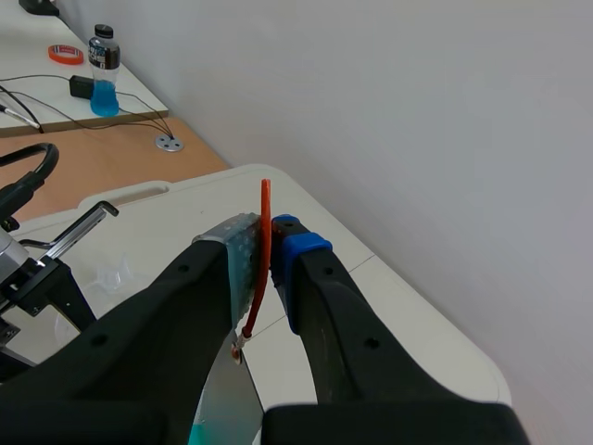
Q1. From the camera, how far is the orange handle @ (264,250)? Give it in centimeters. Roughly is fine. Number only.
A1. 12

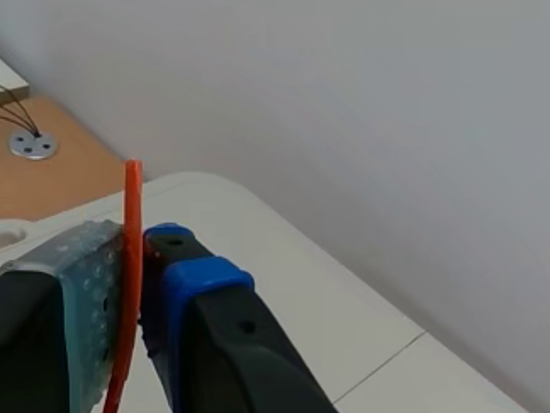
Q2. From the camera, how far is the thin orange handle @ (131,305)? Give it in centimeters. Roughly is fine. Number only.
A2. 12

